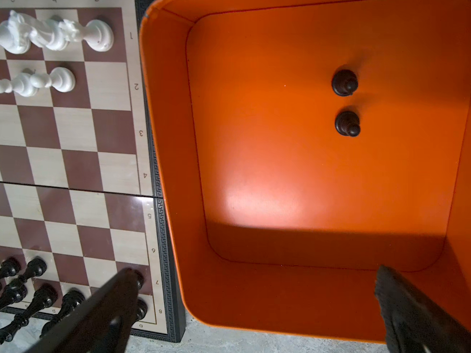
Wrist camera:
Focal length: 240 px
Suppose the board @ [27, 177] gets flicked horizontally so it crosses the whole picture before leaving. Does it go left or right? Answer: right
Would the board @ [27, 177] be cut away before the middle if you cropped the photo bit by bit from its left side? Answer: yes
